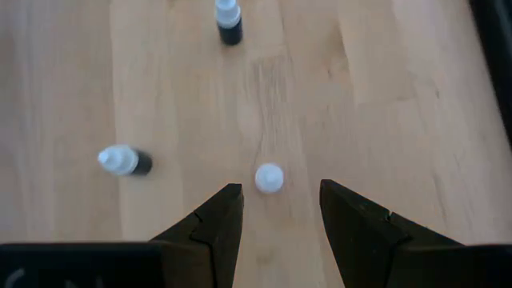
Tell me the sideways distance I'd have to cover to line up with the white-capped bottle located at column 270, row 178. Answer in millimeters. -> Left 3 millimetres
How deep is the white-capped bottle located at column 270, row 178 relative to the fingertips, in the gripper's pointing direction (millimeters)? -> 47 millimetres
